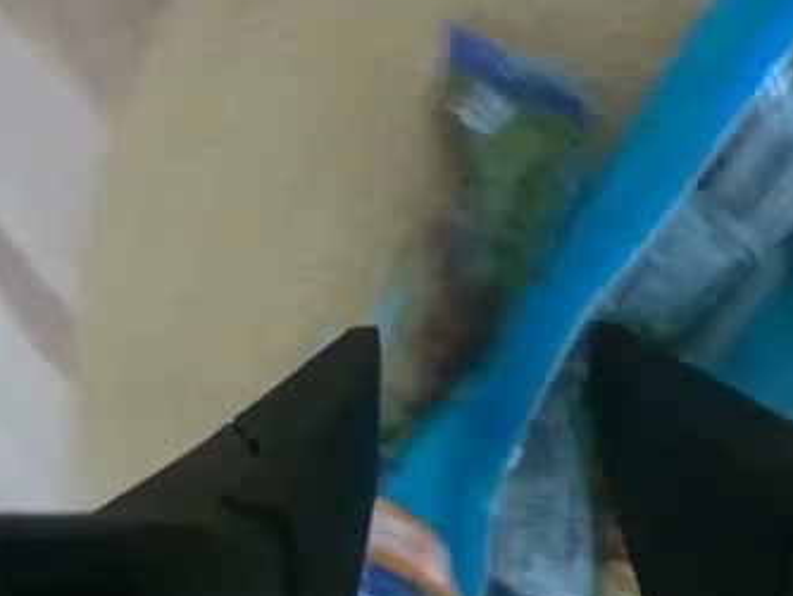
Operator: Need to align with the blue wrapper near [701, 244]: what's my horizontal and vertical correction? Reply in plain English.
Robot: Translate 2.7 cm to the right and 1.8 cm up.
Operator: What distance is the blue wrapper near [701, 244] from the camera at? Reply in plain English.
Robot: The camera is 10.1 cm from the blue wrapper near [701, 244].
